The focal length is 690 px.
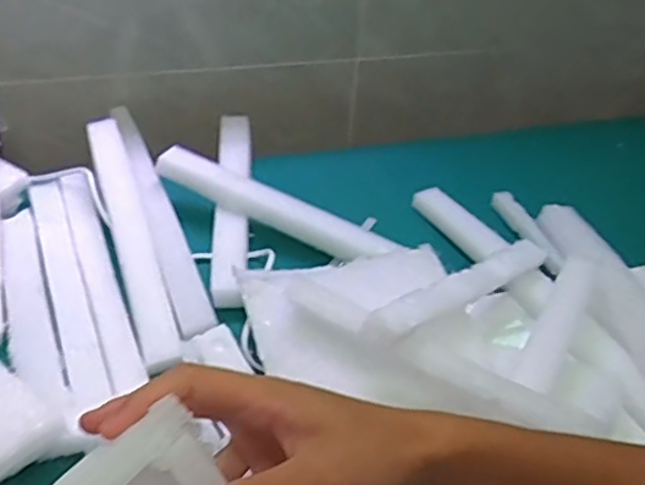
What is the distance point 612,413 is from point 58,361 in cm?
43.7

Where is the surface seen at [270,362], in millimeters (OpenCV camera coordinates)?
(-39, 91, 524)

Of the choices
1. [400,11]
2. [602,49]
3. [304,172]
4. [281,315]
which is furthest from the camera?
[602,49]

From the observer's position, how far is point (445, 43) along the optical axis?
1.013m

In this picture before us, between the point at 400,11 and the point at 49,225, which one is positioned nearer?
the point at 49,225

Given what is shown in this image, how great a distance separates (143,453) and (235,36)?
70.3cm

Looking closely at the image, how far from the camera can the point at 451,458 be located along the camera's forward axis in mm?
333

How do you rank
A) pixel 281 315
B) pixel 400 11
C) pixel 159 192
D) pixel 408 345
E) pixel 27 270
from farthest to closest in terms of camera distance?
pixel 400 11
pixel 159 192
pixel 27 270
pixel 281 315
pixel 408 345

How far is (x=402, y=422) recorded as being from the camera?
335mm

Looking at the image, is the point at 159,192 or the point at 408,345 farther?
the point at 159,192

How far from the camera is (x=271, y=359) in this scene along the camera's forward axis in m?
0.525

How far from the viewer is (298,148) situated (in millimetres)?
1006

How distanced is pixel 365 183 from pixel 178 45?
30.1 cm

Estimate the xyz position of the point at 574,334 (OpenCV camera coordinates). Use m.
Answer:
(0.214, 0.078, 0.587)

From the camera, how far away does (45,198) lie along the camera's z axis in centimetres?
69.8

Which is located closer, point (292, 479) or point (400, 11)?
point (292, 479)

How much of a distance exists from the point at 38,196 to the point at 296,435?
494 mm

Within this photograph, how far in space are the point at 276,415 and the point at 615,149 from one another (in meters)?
0.707

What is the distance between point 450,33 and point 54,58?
54.6 centimetres

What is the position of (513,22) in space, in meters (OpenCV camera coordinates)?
(0.306, -0.352, 1.105)

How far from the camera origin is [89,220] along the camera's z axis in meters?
0.674

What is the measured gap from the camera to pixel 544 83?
1.225 metres

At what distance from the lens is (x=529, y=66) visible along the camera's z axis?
118.7 cm
